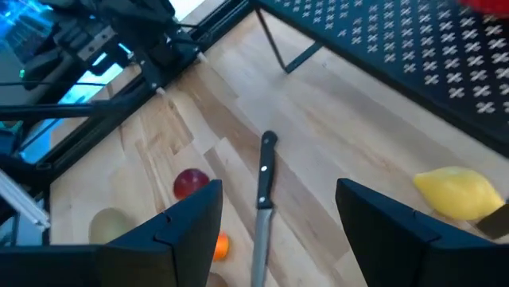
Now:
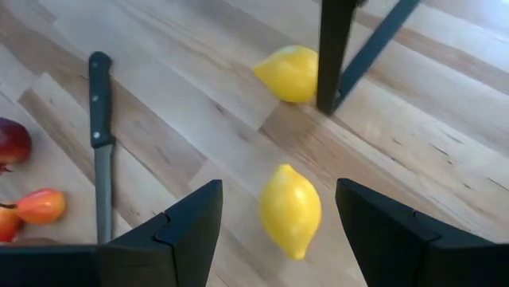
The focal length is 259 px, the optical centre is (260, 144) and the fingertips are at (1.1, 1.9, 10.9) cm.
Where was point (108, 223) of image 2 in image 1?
[260, 276]
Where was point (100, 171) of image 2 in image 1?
[259, 228]
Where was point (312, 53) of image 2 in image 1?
[482, 179]
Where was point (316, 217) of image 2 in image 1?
out of view
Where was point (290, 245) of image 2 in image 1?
out of view
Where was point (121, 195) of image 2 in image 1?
[272, 255]
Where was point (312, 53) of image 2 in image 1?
[483, 180]
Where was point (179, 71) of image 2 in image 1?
[334, 159]
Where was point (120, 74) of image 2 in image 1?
[283, 151]
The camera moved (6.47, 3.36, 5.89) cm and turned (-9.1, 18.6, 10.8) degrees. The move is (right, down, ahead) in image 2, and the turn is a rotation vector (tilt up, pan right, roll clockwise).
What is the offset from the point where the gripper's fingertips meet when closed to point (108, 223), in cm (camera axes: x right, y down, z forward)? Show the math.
In image 1: (260, 276)
Lens distortion: small
Corrected for the turn = (260, 276) rotated by (9.1, -18.6, -10.8) degrees = (197, 237)
Shift in x = 197 − 108 = 89 px
Pixels from centre = 197 − 260 = -63 px
Depth = (focal length × move right − pixels from centre × move ahead) / shift = (259 × 6.47 − (-63) × 5.89) / 89 = (1675.73 − (-371.07)) / 89 = 2046.8 / 89 = 23.0 cm
Right of the camera = (x − centre x) × depth / focal length = (108 − 260) × 23.0 / 259 = -13.5 cm
Down from the camera = (y − centre y) × depth / focal length = (223 − 144) × 23.0 / 259 = 7.0 cm
From the fingertips = (right, down, depth) − fingertips = (-13.5, 7.0, 23.0) − (1.1, 1.9, 10.9) = (-14.6, 5.1, 12.1) cm
Would closing now pinch that exact spot? no
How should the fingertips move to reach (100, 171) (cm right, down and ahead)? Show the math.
In image 1: (259, 228)
Lens distortion: small
Corrected for the turn = (259, 228) rotated by (9.1, -18.6, -10.8) degrees = (186, 194)
Shift in x = 186 − 100 = 86 px
Pixels from centre = 186 − 260 = -74 px
Depth = (focal length × move right − pixels from centre × move ahead) / shift = (259 × 6.47 − (-74) × 5.89) / 86 = (1675.73 − (-435.86)) / 86 = 2111.59 / 86 = 24.6 cm
Right of the camera ≈ -15.3 cm
Down from the camera ≈ 2.5 cm
From the fingertips = (right, down, depth) − fingertips = (-15.3, 2.5, 24.6) − (1.1, 1.9, 10.9) = (-16.4, 0.6, 13.7) cm
Would closing now pinch that exact spot? no
